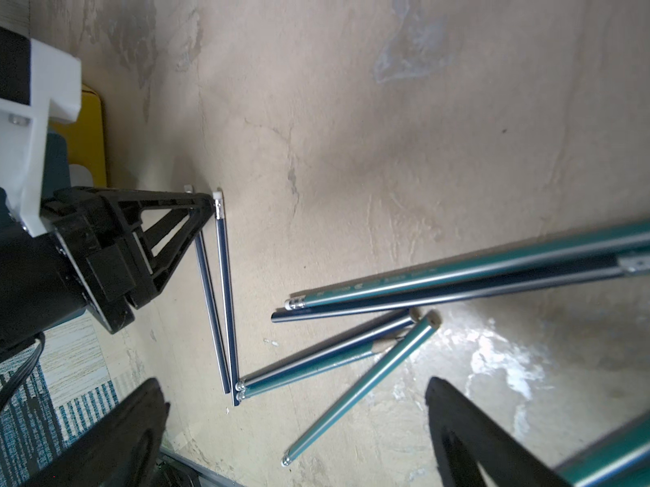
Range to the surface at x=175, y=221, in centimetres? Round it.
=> approximately 20 cm
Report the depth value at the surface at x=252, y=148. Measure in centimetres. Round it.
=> approximately 18 cm
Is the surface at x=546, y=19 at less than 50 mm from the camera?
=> no
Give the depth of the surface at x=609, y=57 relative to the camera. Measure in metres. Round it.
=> approximately 0.09 m
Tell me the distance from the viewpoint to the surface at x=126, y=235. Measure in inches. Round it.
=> approximately 5 in
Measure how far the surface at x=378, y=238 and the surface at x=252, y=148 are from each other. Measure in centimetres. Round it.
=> approximately 10 cm
